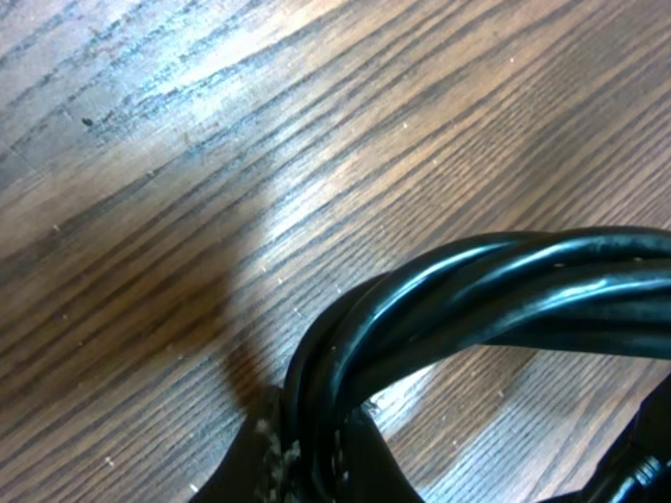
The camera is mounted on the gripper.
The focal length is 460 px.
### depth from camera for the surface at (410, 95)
12.6 cm.

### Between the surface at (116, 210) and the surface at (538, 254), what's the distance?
8.9 cm.

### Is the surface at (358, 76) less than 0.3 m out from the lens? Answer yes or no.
Yes.

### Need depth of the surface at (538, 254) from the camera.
7.4 cm.

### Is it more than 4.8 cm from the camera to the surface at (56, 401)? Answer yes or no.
Yes.

